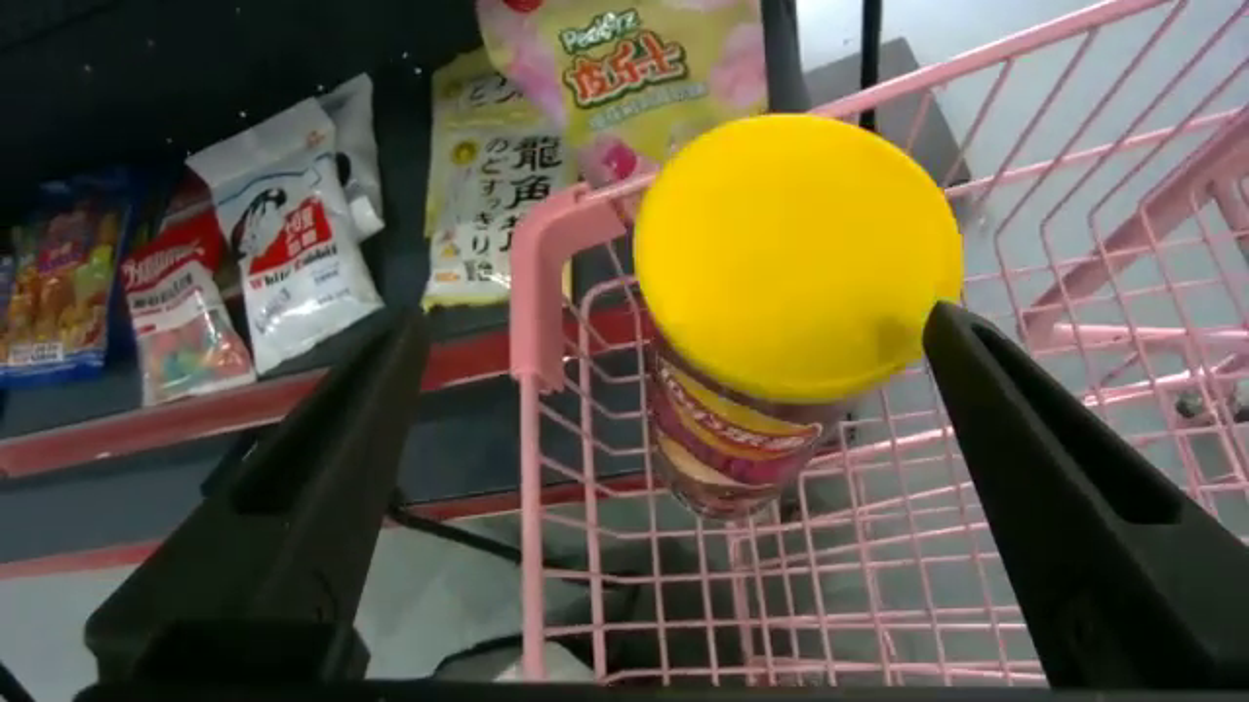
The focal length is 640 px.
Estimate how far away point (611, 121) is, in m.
0.410
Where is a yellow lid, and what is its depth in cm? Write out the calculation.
Location: (801, 242)
Endpoints: (662, 172), (920, 336)
Apparent span = √((920 − 662)² + (336 − 172)²) = 306 px
Physical span ≈ 6.1 cm
Distance = focal length × physical span / apparent span = 640 × 6.1 / 306 = 12.8 cm
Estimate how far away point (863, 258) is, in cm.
12.3
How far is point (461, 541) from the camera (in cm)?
96.8
